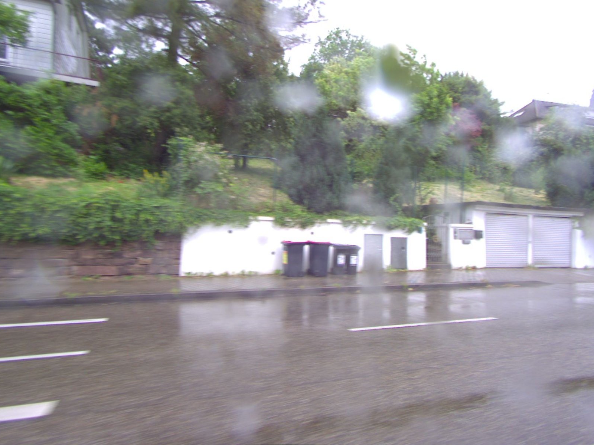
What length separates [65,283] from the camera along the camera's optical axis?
29.2ft

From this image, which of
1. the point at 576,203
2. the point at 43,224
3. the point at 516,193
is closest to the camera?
the point at 43,224

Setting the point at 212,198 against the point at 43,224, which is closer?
the point at 43,224

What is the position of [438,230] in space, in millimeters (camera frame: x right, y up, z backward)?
(6230, -332, -16243)

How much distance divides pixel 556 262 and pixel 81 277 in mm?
18413

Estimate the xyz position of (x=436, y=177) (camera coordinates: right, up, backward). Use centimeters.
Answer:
(1126, 349, -2977)

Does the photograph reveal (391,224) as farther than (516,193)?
No

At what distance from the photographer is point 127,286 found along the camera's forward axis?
30.1 ft

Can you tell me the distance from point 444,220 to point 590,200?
8.49m

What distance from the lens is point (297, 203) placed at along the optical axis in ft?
39.7

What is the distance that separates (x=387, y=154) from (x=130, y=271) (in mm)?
9349

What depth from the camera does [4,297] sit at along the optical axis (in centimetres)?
842

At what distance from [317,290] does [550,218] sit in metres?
12.9

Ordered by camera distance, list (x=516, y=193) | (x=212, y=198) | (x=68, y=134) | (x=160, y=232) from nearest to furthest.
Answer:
(x=160, y=232)
(x=212, y=198)
(x=68, y=134)
(x=516, y=193)

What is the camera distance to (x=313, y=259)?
11.1 metres

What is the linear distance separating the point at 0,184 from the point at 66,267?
237 cm

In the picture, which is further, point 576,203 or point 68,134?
point 576,203

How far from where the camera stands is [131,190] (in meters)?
11.2

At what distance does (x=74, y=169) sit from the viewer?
11.3m

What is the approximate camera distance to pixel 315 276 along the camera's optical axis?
1090 centimetres

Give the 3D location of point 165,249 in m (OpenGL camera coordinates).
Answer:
(-3.61, -0.73, -9.97)

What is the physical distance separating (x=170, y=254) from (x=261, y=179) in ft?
35.6

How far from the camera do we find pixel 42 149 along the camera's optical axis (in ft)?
38.7
